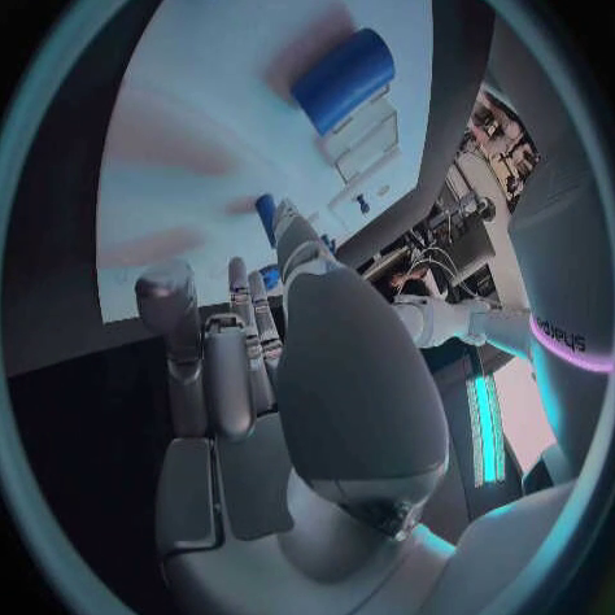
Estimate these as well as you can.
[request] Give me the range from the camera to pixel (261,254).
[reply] It's roughly 23.7cm from the lens.
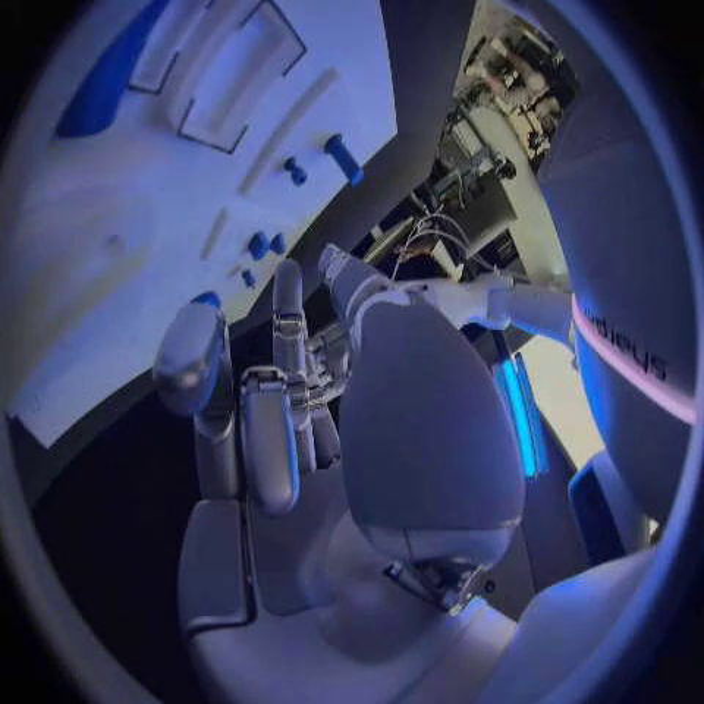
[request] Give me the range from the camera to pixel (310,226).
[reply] It's roughly 30.2cm from the lens.
